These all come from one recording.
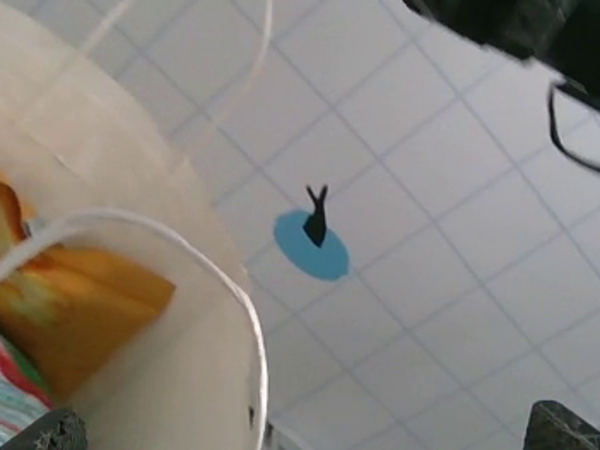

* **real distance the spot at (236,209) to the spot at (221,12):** 17.0 centimetres.
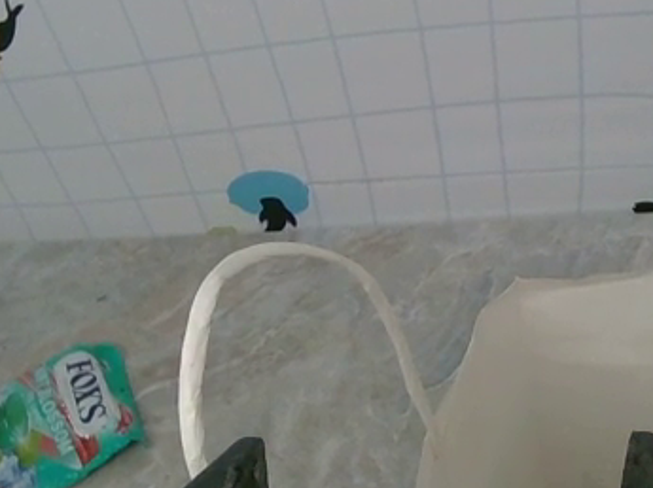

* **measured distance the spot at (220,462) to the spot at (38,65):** 74.5 centimetres.
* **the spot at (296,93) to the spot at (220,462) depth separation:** 61.5 centimetres.
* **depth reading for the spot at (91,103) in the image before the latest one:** 32.0 centimetres.
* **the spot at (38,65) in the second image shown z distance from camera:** 75.3 centimetres.
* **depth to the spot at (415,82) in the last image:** 66.2 centimetres.
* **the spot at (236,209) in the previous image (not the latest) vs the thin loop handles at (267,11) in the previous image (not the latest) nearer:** The thin loop handles at (267,11) in the previous image (not the latest).
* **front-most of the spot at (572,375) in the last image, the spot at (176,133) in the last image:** The spot at (572,375) in the last image.
